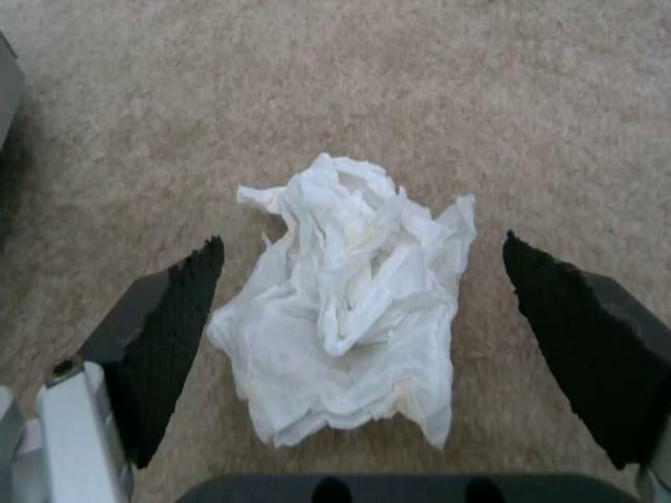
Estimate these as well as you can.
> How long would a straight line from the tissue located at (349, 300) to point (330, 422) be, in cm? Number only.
3.4
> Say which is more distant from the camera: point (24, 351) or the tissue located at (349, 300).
point (24, 351)
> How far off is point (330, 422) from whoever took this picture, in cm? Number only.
9.4
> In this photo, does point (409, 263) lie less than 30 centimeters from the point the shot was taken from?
Yes.
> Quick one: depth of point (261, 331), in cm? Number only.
11.5
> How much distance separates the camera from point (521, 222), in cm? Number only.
15.2
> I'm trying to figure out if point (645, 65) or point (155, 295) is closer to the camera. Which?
point (155, 295)
